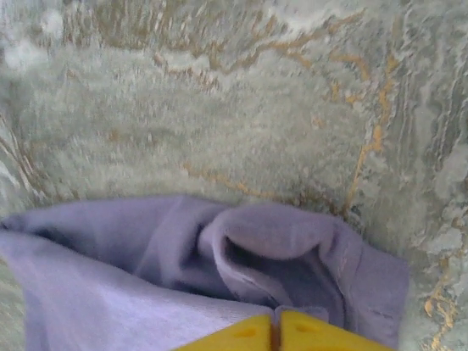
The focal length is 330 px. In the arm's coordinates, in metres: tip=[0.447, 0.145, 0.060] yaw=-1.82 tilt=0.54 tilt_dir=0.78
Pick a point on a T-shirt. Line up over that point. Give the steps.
T-shirt: pixel (280, 246)
Where the gripper would land: (316, 284)
Offset right in the picture ~ -0.013 m
Offset up in the picture ~ 0.014 m
Picture right, in the arm's axes = (cos(yaw), sin(yaw)) = (cos(-1.82), sin(-1.82)) = (-0.247, -0.969)
Picture up, in the arm's axes = (-sin(yaw), cos(yaw)) = (0.969, -0.247)
Move = offset right * picture right + offset up * picture up = -0.013 * (-0.247, -0.969) + 0.014 * (0.969, -0.247) = (0.017, 0.009) m
New position = tip + move = (0.447, 0.145) + (0.017, 0.009) = (0.464, 0.154) m
Length of the move = sqrt(0.017**2 + 0.009**2) = 0.019 m
Lined up to begin with (within 0.02 m)? 0.019 < 0.02, so yes
